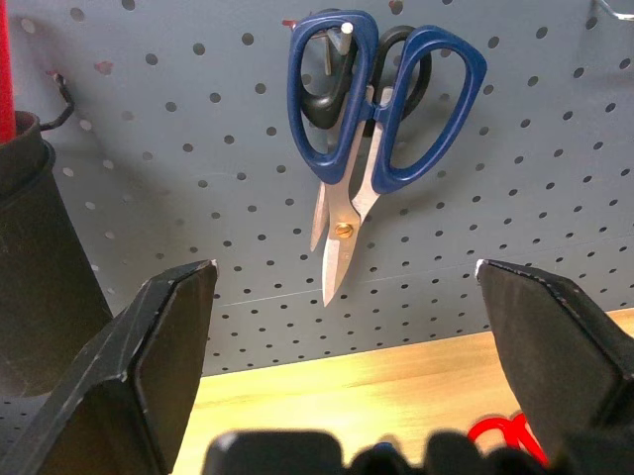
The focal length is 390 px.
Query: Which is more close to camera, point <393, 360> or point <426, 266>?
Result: point <426, 266>
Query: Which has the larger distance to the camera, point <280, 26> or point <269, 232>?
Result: point <269, 232>
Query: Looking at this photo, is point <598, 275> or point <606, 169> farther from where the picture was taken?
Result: point <598, 275>
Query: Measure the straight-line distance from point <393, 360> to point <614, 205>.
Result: 0.207m
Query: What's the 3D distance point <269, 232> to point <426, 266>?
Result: 0.122m
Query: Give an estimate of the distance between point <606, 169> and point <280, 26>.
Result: 0.222m
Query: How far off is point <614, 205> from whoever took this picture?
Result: 0.270m
